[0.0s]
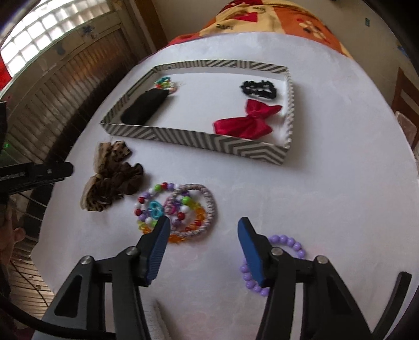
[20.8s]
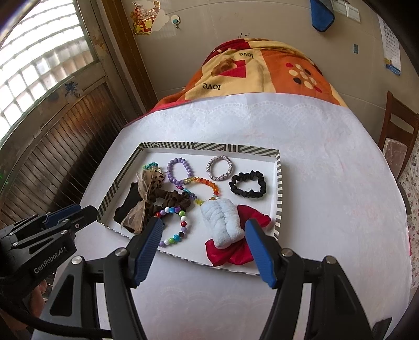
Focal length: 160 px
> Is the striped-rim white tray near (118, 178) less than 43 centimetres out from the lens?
yes
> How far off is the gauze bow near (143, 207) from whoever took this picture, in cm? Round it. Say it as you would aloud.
twenty-six centimetres
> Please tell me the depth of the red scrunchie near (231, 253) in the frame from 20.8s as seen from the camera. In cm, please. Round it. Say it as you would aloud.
twenty centimetres
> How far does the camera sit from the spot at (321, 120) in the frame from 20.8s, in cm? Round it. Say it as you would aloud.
thirty-one centimetres
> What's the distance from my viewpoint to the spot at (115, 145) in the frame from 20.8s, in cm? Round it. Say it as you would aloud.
forty-six centimetres
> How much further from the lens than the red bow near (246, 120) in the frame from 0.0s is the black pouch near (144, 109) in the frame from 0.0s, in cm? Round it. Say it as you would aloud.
five centimetres
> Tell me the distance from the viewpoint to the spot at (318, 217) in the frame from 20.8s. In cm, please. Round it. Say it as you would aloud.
twenty-two centimetres
